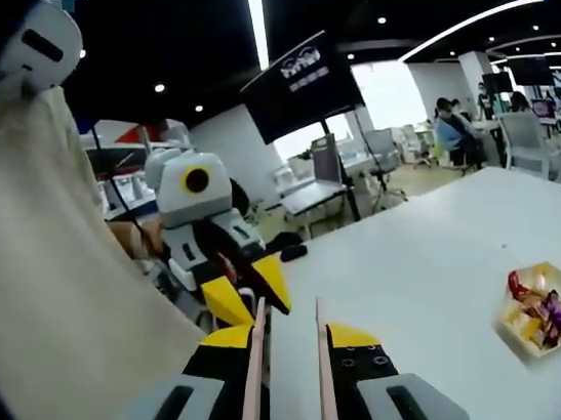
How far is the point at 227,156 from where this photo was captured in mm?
4646

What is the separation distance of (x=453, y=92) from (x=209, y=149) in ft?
21.32

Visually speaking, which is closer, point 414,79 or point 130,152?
point 130,152

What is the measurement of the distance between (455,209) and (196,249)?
0.76m

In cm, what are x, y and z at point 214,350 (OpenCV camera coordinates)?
(-2.7, 5.5, 7.0)

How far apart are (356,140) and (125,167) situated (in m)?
4.45

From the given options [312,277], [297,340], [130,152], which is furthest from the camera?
[130,152]

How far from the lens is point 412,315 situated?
1.019 feet

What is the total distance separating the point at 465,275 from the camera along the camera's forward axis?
1.040 ft

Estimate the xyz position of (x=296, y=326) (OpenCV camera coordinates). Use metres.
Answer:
(0.034, 0.248, 0.416)

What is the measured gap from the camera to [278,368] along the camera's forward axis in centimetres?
32.1

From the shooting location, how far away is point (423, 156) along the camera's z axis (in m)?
3.67

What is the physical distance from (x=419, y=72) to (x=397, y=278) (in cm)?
602.7

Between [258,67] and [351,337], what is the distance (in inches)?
170.04

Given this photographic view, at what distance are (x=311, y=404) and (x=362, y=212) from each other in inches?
103.34

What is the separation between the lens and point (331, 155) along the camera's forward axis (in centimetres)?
93.3

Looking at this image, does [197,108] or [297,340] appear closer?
[297,340]

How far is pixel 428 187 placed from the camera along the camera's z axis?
263.5 centimetres

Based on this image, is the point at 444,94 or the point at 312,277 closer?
the point at 312,277

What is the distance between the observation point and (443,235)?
477mm

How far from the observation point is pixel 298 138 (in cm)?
452.3

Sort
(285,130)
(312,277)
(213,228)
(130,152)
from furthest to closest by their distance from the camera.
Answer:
(130,152) → (285,130) → (312,277) → (213,228)

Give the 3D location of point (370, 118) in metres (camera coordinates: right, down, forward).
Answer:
(2.046, -2.157, 4.395)
